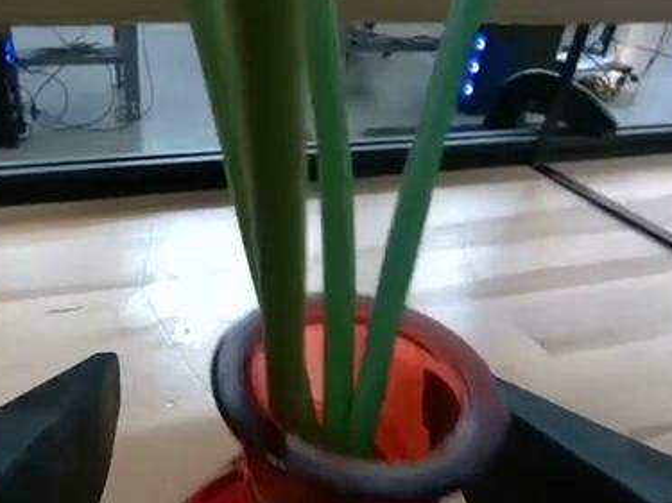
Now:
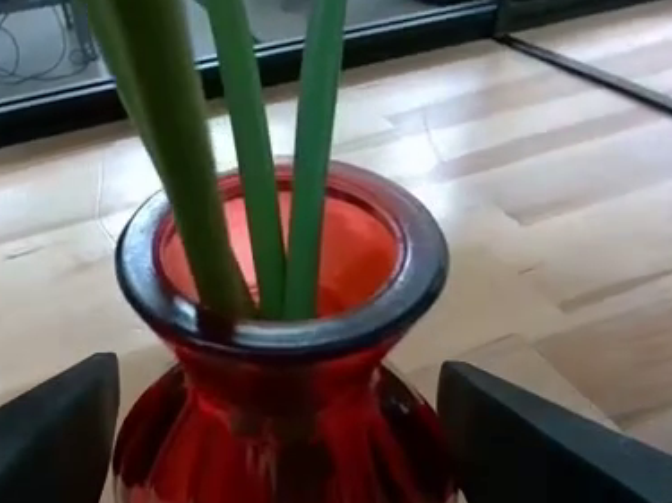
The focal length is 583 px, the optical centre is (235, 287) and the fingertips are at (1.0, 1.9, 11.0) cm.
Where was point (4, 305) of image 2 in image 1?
[42, 358]
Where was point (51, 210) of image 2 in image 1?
[96, 271]
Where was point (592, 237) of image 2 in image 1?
[617, 377]
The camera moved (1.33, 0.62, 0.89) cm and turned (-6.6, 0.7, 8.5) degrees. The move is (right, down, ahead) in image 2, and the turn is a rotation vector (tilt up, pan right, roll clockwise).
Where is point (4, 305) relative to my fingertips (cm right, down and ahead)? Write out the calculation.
In image 1: (42, 358)
Lens distortion: small
With the camera's turn undone = (42, 358) rotated by (6.6, -0.7, -8.5) degrees = (44, 319)
Disparity in x = 44 − 4 = 40 px
Pixels from centre = 44 − 235 = -191 px
Depth = (focal length × move right − pixels from centre × move ahead) / disparity = (583 × 1.33 − (-191) × 0.89) / 40 = (775.39 − (-169.99)) / 40 = 945.38 / 40 = 23.6 cm
Right of the camera = (x − centre x) × depth / focal length = (4 − 235) × 23.6 / 583 = -9.4 cm
Down from the camera = (y − centre y) × depth / focal length = (305 − 287) × 23.6 / 583 = 0.7 cm
Offset = (right, down, depth) − fingertips = (-9.4, 0.7, 23.6) − (1.0, 1.9, 11.0) = (-10.4, -1.2, 12.6) cm
Between the fingers? no
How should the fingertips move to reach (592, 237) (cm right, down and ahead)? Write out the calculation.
In image 1: (617, 377)
Lens distortion: small, but the point shifts too little to triangulate reliably
Depth by eye ≈ 23.8 cm
Right of the camera ≈ 14.8 cm
Down from the camera ≈ -2.1 cm
Offset = (right, down, depth) − fingertips = (14.8, -2.1, 23.8) − (1.0, 1.9, 11.0) = (13.8, -4.0, 12.8) cm
Between the fingers? no
